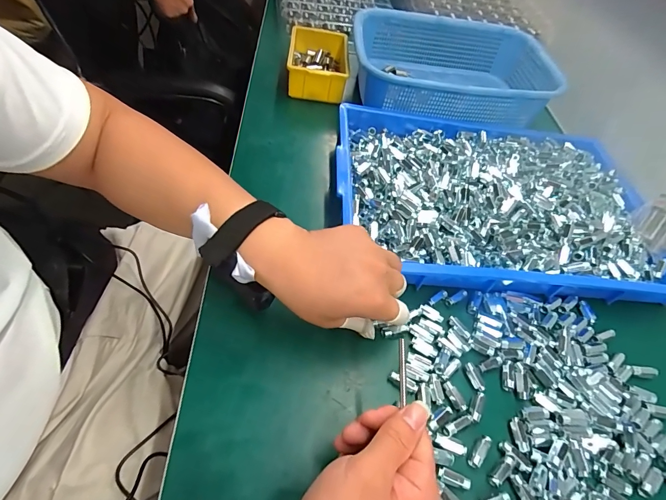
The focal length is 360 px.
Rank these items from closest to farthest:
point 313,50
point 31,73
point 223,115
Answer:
point 31,73, point 313,50, point 223,115

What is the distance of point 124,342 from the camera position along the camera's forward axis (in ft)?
1.475

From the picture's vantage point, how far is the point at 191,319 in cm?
54.2

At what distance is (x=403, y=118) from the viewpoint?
21.13 inches

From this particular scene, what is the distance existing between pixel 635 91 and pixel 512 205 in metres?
0.406

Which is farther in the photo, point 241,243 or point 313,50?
point 313,50

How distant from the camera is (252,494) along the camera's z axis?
274 millimetres

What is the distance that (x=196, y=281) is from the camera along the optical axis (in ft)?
1.780

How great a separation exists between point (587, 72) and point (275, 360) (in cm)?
78.5

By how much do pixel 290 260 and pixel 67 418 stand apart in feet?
1.053

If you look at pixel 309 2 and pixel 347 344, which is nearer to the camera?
pixel 347 344

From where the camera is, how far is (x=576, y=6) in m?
0.658

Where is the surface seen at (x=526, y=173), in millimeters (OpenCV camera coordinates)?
(266, -106, 491)

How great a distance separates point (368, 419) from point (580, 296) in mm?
329

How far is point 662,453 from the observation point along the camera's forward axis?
1.091 feet

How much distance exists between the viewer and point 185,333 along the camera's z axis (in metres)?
0.534

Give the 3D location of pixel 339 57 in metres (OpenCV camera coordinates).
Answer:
(0.012, -0.355, 0.658)

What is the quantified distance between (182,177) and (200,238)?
0.069 metres

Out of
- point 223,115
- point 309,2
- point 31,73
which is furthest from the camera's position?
point 223,115

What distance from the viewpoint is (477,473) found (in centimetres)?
30.4

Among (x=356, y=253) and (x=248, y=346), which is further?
(x=248, y=346)

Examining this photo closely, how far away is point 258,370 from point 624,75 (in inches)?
30.05

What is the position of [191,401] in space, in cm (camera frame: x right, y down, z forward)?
(-12.1, 12.9, 30.4)
